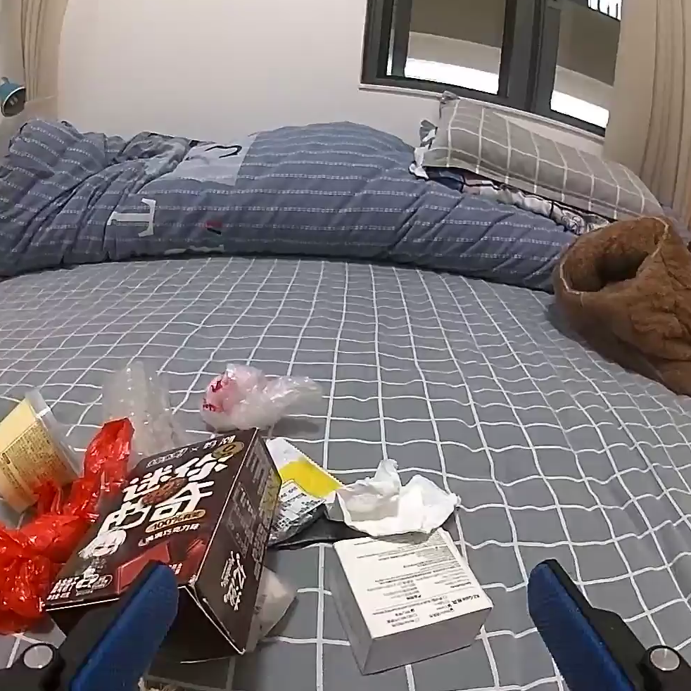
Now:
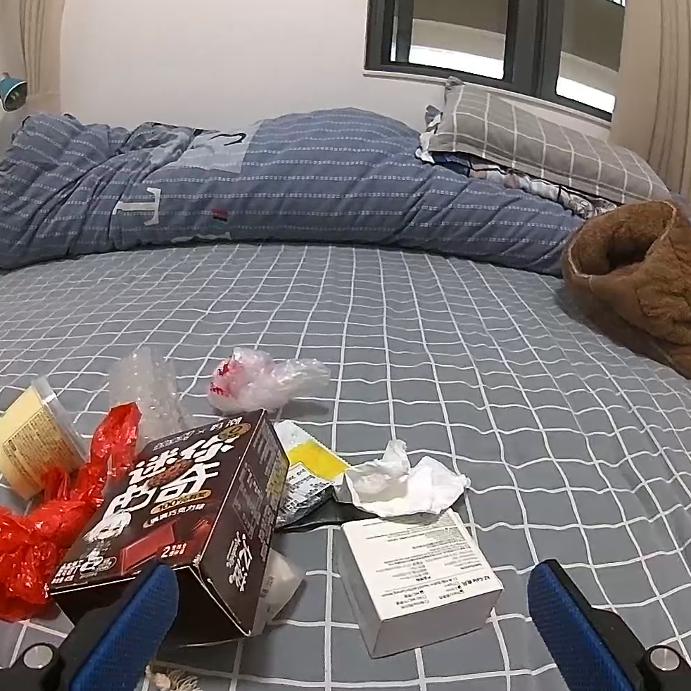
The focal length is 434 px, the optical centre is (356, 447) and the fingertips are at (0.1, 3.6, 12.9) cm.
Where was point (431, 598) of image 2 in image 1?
[421, 616]
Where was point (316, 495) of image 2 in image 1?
[307, 513]
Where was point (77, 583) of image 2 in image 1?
[73, 600]
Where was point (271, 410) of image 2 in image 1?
[263, 427]
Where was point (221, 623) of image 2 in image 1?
[215, 640]
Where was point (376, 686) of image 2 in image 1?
out of view
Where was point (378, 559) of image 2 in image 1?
[370, 578]
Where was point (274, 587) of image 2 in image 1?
[267, 604]
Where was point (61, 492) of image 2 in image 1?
[54, 506]
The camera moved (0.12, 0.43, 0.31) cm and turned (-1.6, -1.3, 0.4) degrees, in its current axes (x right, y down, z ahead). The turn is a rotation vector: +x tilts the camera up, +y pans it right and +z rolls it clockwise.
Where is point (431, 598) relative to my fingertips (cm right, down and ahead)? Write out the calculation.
Same point in image 1: (421, 616)
Lens distortion: small
Without the rotation = (421, 616) rotated by (1.6, 1.3, -0.4) degrees = (432, 602)
Parallax in y = 602 - 598 = 4 px, too small to triangulate
Depth ~ 20.3 cm
Right of the camera ~ 3.7 cm
Down from the camera ~ 7.5 cm
Offset = (right, down, depth) - fingertips = (3.7, 7.5, 20.3) - (0.1, 3.6, 12.9) = (3.6, 3.9, 7.4) cm
Between the fingers? no
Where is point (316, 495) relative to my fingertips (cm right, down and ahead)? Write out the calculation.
Same point in image 1: (307, 513)
Lens distortion: small
Without the rotation = (307, 513) rotated by (1.6, 1.3, -0.4) degrees = (318, 501)
Parallax in y = 501 - 495 = 6 px, too small to triangulate
Depth ~ 29.4 cm
Right of the camera = (x - centre x) * depth / focal length = (316 - 356) * 29.4 / 434 = -2.7 cm
Down from the camera = (y - centre y) * depth / focal length = (495 - 447) * 29.4 / 434 = 3.3 cm
Offset = (right, down, depth) - fingertips = (-2.7, 3.3, 29.4) - (0.1, 3.6, 12.9) = (-2.8, -0.3, 16.5) cm
Between the fingers? no
